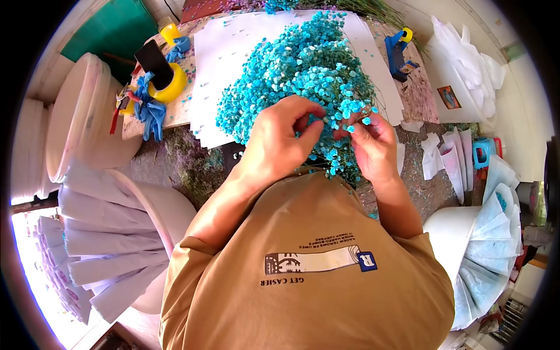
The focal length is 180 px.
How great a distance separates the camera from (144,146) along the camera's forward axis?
1.02 meters

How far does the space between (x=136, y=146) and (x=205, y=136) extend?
109.1 cm

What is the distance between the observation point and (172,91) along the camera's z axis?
40.1cm

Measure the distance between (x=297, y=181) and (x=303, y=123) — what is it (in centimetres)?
14.2

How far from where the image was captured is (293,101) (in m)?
0.20

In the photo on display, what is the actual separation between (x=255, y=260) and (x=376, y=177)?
217 millimetres

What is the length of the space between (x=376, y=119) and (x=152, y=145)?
1.40 meters

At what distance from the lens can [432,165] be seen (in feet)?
3.74

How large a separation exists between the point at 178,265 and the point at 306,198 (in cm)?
25.3

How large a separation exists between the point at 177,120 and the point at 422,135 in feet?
5.58

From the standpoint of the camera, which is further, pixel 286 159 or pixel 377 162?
pixel 377 162

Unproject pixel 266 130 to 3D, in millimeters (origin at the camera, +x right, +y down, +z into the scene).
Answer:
(-22, -58, 195)

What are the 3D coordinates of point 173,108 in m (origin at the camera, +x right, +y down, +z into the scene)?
(-0.346, -0.225, 0.438)

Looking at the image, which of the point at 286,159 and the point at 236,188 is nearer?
the point at 286,159

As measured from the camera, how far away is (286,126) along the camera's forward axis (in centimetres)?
19.3

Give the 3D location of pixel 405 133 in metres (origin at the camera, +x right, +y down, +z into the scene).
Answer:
(0.958, -0.390, 1.176)

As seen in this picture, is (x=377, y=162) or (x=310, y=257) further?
(x=377, y=162)

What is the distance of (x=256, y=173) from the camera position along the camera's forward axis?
0.687ft

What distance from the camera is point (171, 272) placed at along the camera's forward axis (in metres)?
0.23

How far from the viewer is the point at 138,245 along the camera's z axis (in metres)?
0.59

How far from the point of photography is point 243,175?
0.714ft
